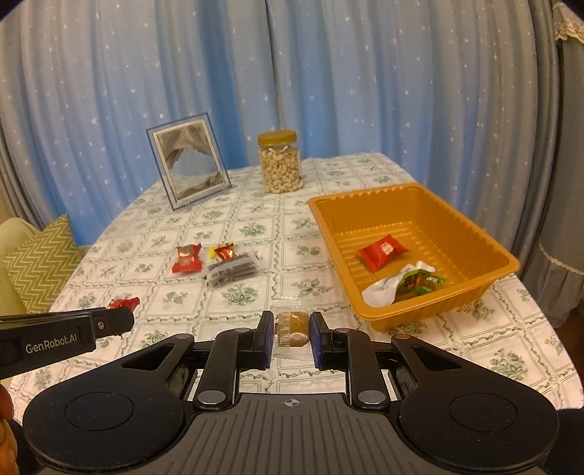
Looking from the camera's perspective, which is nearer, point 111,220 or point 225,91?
point 225,91

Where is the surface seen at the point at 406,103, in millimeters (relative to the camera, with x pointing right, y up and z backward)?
(418, 545, -825)

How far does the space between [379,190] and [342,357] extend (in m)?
0.406

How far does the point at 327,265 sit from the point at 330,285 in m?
0.043

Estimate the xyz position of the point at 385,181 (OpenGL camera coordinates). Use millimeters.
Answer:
(227, 173, -619)

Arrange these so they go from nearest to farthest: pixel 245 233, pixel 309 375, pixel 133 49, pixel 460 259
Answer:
pixel 309 375
pixel 460 259
pixel 245 233
pixel 133 49

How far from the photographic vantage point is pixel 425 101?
812 mm

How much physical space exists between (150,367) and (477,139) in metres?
1.254

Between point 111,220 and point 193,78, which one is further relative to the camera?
point 111,220

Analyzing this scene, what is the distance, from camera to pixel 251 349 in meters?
0.088

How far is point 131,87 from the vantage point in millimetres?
722

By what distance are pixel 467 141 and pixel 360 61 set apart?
1.751 feet

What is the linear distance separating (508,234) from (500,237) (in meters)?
0.048

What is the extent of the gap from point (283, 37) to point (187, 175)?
534 millimetres

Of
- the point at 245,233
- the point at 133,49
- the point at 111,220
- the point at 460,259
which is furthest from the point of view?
the point at 111,220

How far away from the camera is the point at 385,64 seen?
740 millimetres

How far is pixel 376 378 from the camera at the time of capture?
0.210ft

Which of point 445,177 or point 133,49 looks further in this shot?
point 445,177

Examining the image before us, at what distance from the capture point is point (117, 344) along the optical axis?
308mm

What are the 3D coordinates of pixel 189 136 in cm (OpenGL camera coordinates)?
(-25.7, 29.5, -61.3)

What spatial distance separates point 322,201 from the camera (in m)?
0.441

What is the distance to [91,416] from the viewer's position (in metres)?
0.040

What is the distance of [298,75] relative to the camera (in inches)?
29.89
